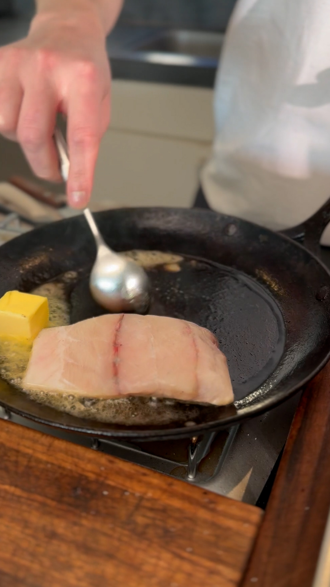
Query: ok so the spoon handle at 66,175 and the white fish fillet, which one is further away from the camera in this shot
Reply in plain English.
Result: The spoon handle is the more distant one.
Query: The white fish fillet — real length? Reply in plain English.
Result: I make the white fish fillet about 132 mm.
